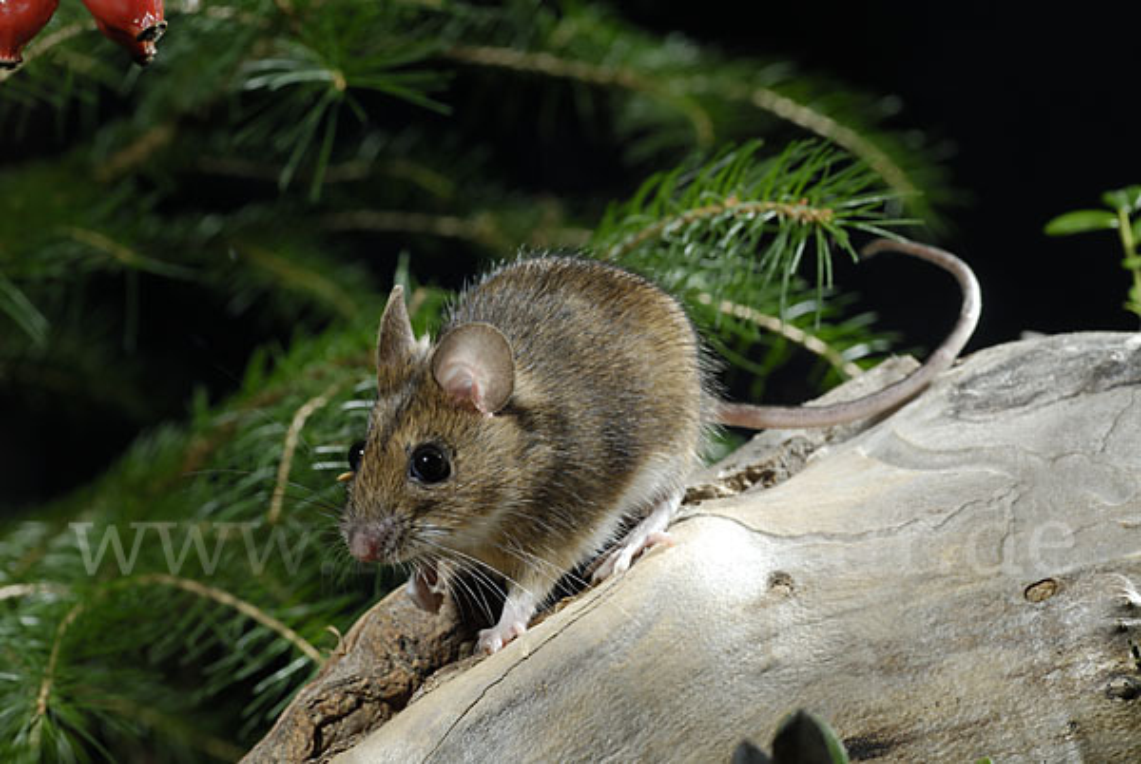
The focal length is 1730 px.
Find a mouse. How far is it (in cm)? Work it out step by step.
Location: (558, 428)
Edges: (347, 502), (974, 280)
Span in the image = sqrt((974 - 347)**2 + (502 - 280)**2) = 665 px
Physical span ~ 13.0 cm
Distance = focal length * physical span / span in the image = 1730 * 13.0 / 665 = 33.8 cm
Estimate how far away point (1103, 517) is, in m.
0.30
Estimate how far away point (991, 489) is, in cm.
31.2
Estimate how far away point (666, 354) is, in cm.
34.7
